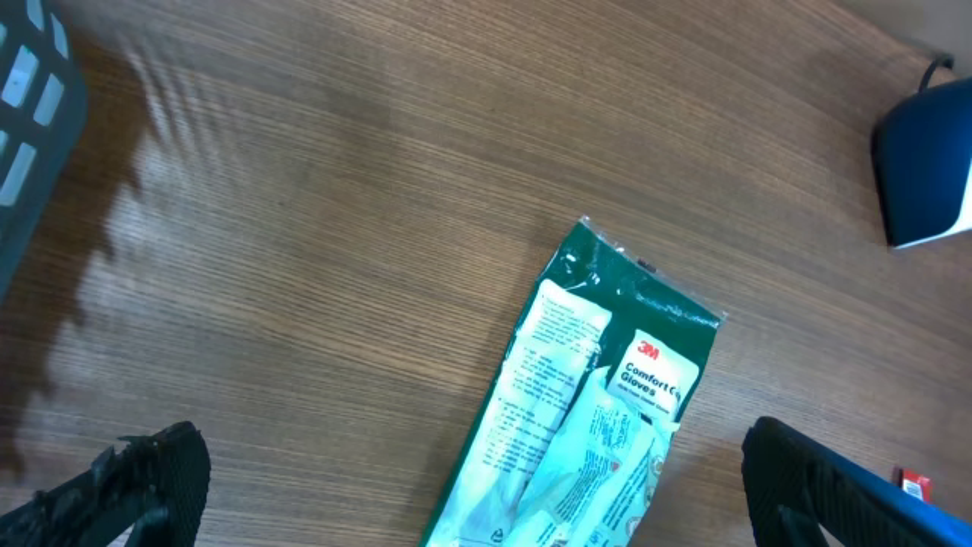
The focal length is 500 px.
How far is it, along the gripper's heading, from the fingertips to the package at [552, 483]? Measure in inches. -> Roughly 5.1 inches.
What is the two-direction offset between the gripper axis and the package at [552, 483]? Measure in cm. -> The in-plane displacement from the gripper axis to the package at [552, 483] amounts to 3.8 centimetres to the right and 16.0 centimetres down.
